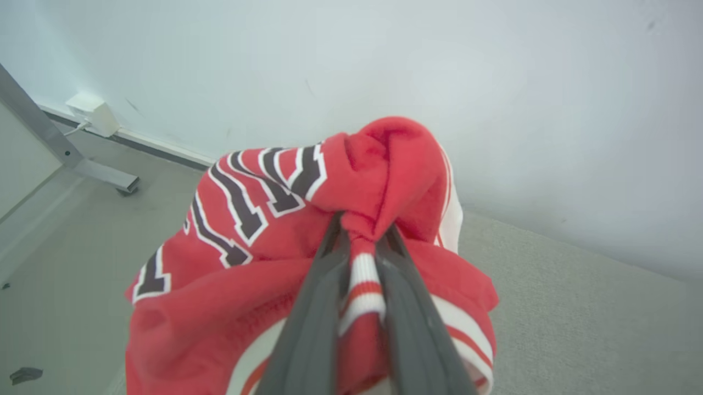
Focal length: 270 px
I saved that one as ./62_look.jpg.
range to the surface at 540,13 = 296 mm
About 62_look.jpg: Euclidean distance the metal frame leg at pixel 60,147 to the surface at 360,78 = 727 mm
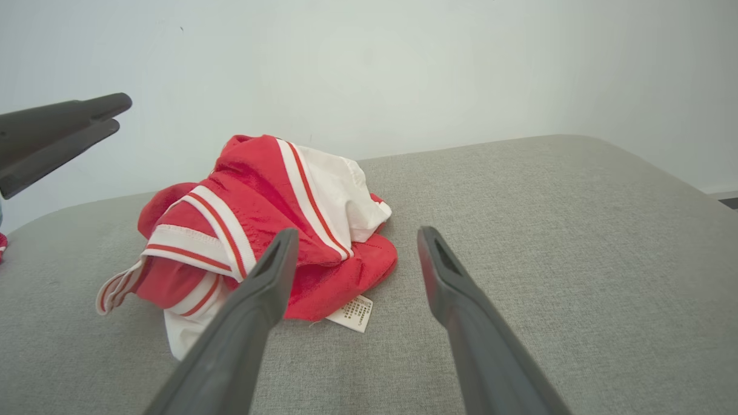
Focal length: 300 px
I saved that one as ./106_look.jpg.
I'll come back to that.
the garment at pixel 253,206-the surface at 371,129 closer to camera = The garment at pixel 253,206
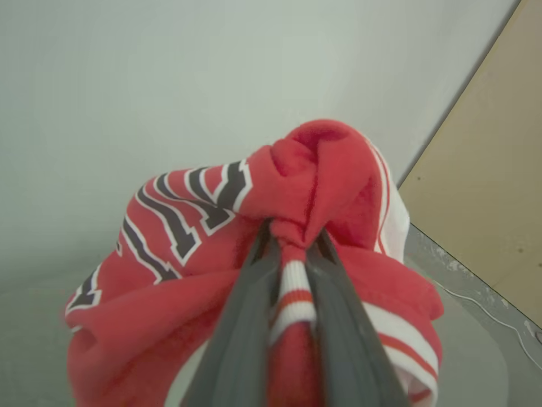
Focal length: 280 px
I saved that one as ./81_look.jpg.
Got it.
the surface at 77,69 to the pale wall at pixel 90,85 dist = 23 mm
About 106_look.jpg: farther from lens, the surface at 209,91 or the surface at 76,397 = The surface at 209,91
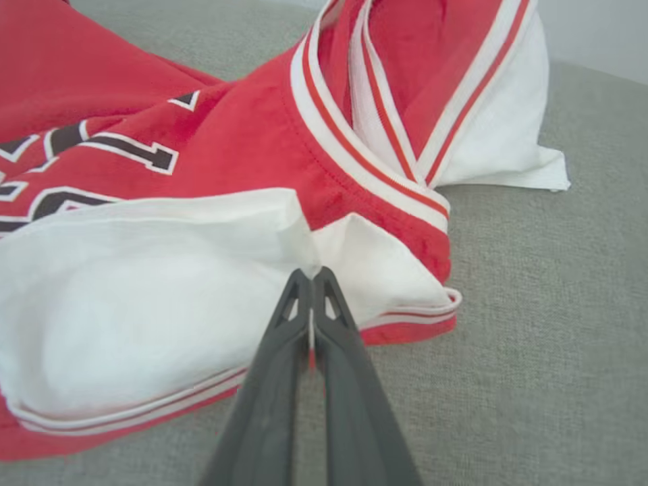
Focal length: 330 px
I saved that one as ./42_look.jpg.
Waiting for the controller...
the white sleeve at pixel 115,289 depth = 111 mm
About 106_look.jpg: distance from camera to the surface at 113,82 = 611 mm
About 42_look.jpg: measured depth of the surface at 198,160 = 147 mm
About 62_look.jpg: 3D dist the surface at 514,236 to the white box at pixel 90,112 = 872 mm
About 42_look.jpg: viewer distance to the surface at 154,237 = 113 mm
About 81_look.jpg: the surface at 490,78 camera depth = 864 mm
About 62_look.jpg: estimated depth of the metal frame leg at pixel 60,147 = 585 mm
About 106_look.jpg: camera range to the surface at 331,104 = 633 mm
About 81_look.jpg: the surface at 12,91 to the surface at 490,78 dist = 1207 mm
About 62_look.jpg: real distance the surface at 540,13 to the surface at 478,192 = 297 mm
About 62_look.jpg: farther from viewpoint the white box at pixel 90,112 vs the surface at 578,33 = The white box at pixel 90,112
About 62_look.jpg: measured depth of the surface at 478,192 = 516 mm
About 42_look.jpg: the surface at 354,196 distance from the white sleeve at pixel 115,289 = 98 mm
